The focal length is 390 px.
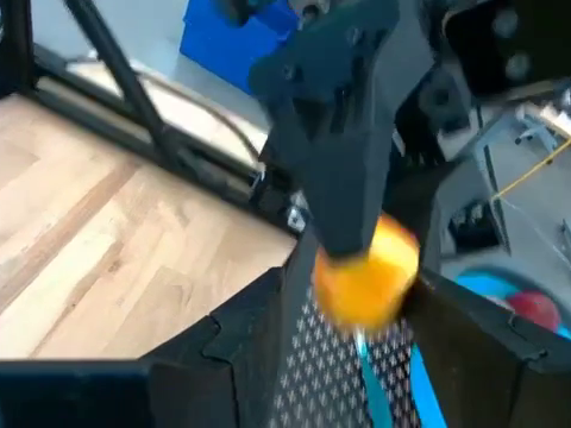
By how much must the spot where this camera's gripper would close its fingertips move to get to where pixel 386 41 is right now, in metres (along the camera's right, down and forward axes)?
(0.013, -0.071, 0.005)

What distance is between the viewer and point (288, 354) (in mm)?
280

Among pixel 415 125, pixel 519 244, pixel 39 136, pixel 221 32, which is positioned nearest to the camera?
pixel 415 125

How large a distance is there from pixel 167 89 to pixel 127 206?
0.760 feet

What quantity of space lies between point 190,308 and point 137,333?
0.192ft

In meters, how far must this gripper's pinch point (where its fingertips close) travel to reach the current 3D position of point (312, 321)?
0.208

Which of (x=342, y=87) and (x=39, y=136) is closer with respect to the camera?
(x=342, y=87)

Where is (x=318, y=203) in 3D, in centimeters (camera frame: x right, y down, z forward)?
(0.9, -0.3, 10.2)

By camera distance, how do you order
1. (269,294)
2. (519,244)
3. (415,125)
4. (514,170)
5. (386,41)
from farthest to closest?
(514,170)
(519,244)
(415,125)
(386,41)
(269,294)

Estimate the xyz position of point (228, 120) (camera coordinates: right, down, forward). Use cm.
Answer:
(-8.9, -14.9, 62.2)

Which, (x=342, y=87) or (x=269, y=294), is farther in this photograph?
(x=342, y=87)

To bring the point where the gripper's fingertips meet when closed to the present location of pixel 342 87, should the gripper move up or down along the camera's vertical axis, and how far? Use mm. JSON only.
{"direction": "up", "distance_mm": 61}

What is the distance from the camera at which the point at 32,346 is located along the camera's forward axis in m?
0.343

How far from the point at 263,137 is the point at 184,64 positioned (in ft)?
5.398

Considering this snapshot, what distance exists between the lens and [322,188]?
0.104 metres

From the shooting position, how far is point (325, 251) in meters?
0.096

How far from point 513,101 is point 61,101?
20.81 inches

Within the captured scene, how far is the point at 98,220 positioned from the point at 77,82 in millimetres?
207

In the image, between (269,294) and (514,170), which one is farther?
(514,170)

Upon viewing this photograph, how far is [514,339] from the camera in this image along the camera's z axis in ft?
0.202

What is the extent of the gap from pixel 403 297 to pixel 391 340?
249 mm

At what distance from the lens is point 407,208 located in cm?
14.2

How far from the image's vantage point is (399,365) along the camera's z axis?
31.0cm

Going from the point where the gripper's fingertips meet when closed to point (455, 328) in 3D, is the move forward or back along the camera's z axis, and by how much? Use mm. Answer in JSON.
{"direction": "back", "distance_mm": 32}

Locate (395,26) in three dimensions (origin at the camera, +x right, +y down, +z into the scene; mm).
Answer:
(33, -56, 114)

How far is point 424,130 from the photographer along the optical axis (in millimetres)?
161

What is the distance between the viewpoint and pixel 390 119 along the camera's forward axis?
11.2cm
